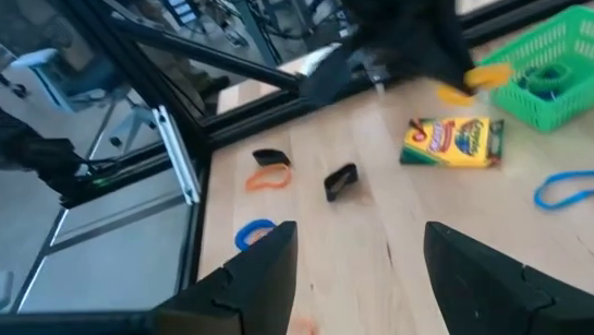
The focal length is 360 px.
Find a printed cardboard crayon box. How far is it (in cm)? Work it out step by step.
Position in the image: (460, 142)
Edge pixels: (405, 140), (502, 143)
Size in the image = sqrt((502 - 405)**2 + (143 - 140)**2) = 97 px
True size ~ 11.1 cm
Distance from the camera = focal length * true size / size in the image = 360 * 11.1 / 97 = 41.2 cm
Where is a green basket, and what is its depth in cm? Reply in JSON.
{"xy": [586, 40], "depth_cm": 43.2}
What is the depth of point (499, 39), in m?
0.531
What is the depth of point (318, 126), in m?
0.545
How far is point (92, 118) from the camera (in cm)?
307.5
